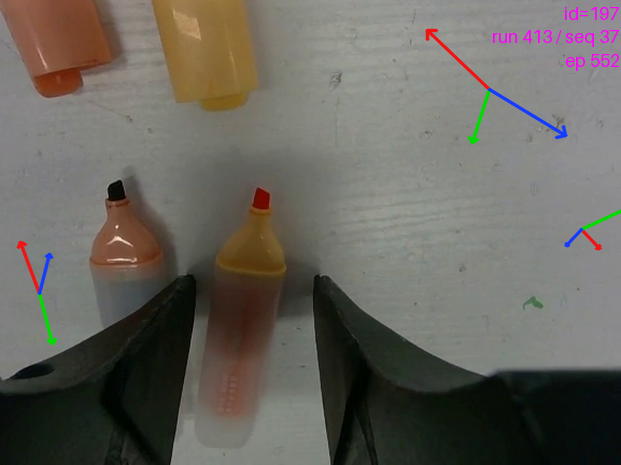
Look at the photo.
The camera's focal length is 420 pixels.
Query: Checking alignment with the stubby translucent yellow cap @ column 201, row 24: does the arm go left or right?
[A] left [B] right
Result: [A]
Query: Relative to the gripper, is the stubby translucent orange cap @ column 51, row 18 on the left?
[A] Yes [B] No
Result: [A]
